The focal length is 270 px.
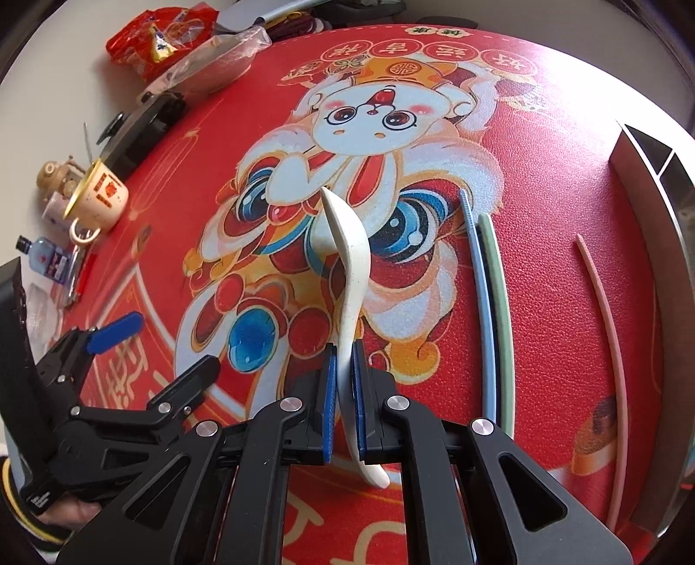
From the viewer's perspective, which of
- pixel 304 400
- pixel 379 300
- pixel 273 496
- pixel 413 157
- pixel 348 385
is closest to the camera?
pixel 273 496

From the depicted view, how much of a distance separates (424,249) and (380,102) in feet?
0.501

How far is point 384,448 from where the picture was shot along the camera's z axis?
0.064 m

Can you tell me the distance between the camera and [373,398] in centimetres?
8.3

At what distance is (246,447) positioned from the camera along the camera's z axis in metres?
0.058

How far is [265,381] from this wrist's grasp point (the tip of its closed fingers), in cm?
4.6

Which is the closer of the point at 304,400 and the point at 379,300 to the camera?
the point at 304,400

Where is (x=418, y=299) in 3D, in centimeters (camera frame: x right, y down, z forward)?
(3.7, 0.5, 12.8)

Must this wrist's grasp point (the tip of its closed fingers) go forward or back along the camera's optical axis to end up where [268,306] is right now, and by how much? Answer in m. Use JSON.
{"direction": "forward", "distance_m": 0.023}

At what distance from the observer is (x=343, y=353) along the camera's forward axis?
0.356 ft

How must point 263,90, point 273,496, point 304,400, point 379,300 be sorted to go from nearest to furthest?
point 273,496 < point 304,400 < point 379,300 < point 263,90

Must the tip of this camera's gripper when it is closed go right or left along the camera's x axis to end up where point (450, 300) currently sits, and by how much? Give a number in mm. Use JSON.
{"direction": "right", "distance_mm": 51}

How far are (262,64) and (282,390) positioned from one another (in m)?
0.500

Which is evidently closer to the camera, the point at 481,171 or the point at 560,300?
the point at 560,300

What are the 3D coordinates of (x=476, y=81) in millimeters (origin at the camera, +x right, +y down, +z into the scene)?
(128, -198, 175)

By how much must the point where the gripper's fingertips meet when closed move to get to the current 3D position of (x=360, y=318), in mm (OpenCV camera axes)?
(8, -22, 4)

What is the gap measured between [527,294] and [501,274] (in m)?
0.018

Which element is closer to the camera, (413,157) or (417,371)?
(417,371)

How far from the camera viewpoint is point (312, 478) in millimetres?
111

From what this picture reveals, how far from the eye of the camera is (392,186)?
0.511 ft

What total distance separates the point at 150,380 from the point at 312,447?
177mm

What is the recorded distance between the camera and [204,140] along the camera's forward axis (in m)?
0.263

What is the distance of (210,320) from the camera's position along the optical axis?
16.2cm

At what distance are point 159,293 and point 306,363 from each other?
5.97 inches

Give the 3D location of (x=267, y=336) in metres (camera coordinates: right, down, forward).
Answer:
(-0.042, 0.027, 0.145)

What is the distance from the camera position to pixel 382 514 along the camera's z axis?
0.312ft

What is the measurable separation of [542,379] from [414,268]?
87mm
